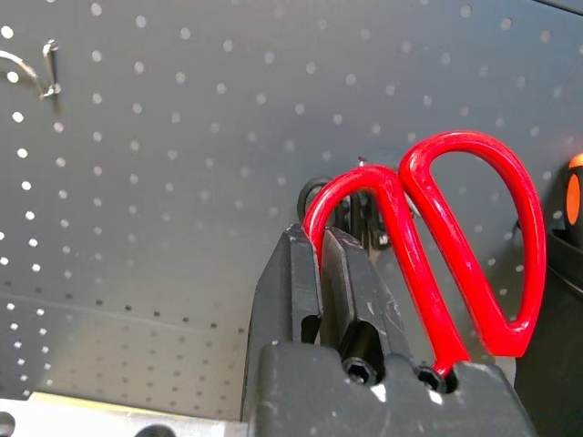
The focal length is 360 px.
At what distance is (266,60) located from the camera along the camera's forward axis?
0.196m

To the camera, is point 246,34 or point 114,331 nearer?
point 246,34

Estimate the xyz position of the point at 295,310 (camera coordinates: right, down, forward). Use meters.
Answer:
(0.002, 0.020, 0.081)

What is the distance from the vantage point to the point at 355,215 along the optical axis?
21.0cm

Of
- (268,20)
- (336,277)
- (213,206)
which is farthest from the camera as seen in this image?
(213,206)

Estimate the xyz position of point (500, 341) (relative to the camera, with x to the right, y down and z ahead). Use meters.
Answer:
(0.069, 0.039, 0.114)

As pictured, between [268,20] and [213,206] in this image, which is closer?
[268,20]

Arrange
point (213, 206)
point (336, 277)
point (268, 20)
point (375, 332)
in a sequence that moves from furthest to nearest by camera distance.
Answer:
point (213, 206) → point (268, 20) → point (336, 277) → point (375, 332)

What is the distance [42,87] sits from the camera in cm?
20.2

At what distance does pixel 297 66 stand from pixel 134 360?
0.289 meters

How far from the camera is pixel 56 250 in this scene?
0.263 meters

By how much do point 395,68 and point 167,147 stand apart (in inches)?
5.57

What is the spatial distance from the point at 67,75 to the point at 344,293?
0.659 ft

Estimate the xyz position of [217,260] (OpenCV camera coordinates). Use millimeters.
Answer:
(-52, 30, 267)

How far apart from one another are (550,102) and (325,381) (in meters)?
0.229

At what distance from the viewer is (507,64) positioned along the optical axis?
195 mm

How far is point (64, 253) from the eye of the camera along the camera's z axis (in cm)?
26.4

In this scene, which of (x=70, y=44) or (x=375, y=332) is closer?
(x=375, y=332)

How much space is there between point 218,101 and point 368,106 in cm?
8.7

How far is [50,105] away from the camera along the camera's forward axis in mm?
208

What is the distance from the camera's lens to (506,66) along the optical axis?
0.643 feet

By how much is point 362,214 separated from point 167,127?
0.417 feet

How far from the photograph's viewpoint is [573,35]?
0.188 metres
